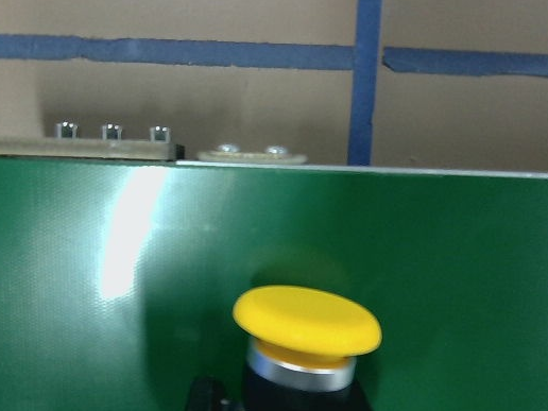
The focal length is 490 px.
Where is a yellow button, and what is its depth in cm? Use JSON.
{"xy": [308, 321], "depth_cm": 13.2}
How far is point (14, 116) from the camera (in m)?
0.21
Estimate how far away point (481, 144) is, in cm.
21.3
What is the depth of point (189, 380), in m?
0.16
